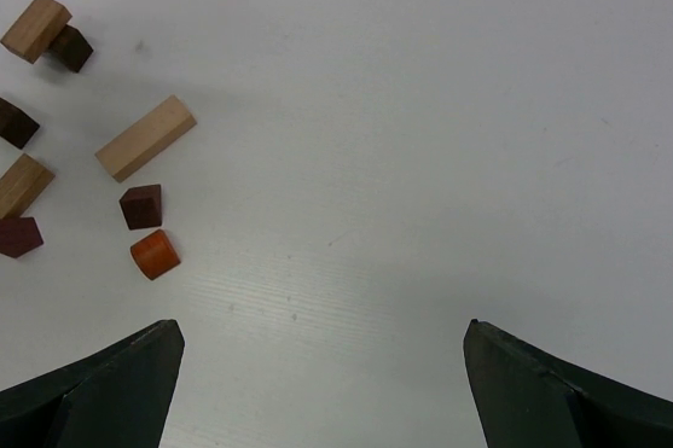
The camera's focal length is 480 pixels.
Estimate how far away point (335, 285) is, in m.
0.39
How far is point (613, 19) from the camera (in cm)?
43.6
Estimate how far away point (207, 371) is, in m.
0.38
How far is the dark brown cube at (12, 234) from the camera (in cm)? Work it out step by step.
Physical span ≈ 3.3 cm
Edges: (11, 219), (14, 258)
Span in the image = √((14 − 11)² + (258 − 219)²) = 39 px
Depth = focal length × physical span ÷ span in the image = 480 × 3.3 ÷ 39 = 40.6 cm
